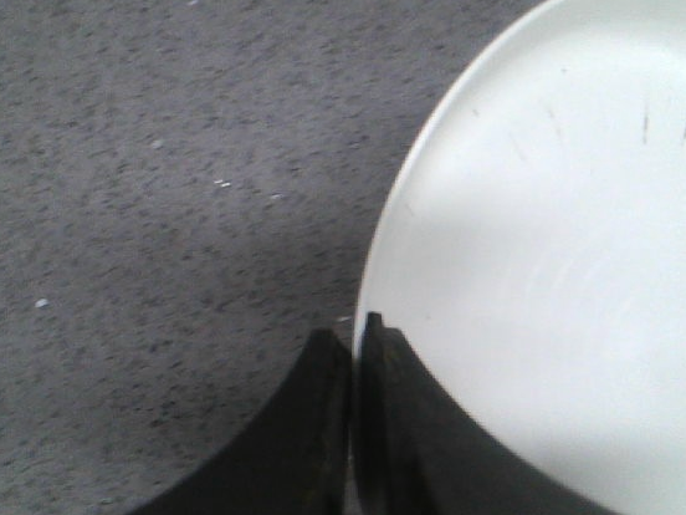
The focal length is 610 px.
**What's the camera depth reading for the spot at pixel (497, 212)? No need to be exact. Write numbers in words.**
One hundred fifty-six millimetres.

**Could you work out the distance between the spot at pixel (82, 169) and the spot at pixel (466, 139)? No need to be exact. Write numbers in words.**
One hundred eighty-three millimetres.

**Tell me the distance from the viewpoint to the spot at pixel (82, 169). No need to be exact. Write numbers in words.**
Two hundred sixty-five millimetres.

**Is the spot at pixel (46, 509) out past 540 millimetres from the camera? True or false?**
False.

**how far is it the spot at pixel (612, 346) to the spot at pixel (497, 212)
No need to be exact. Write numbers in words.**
Fifty millimetres.

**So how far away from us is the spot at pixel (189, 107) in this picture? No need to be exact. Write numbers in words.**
Two hundred seventy-seven millimetres.

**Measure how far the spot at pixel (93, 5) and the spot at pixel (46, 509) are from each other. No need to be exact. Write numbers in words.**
Two hundred nineteen millimetres.

